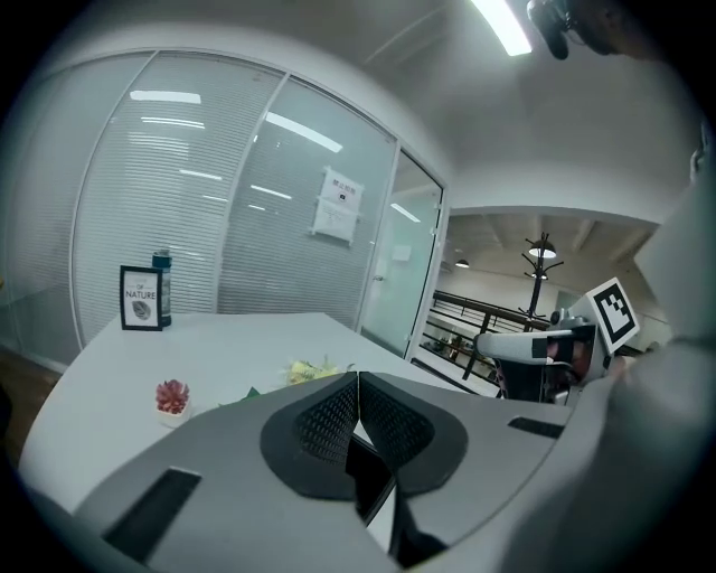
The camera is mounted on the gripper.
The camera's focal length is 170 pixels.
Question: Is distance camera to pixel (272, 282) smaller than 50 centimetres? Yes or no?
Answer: No

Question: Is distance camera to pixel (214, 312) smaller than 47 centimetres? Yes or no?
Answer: No

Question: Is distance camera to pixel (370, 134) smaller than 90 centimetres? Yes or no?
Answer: No

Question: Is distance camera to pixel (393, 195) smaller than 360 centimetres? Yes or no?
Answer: Yes

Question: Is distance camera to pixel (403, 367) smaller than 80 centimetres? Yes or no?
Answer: Yes

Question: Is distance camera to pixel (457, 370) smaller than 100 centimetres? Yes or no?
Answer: No

